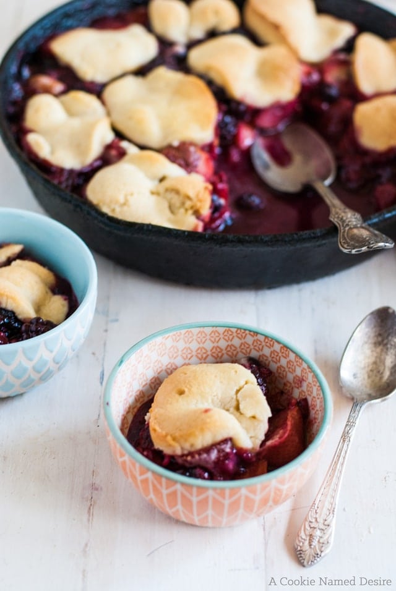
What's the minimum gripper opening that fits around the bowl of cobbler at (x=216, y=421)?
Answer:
0.118 meters
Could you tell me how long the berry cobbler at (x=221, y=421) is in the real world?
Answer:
0.093 meters
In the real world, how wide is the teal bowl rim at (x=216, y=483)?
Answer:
0.114 meters
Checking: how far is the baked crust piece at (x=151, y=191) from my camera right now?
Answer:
0.741 meters
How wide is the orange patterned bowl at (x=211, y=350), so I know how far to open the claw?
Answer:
0.119 meters
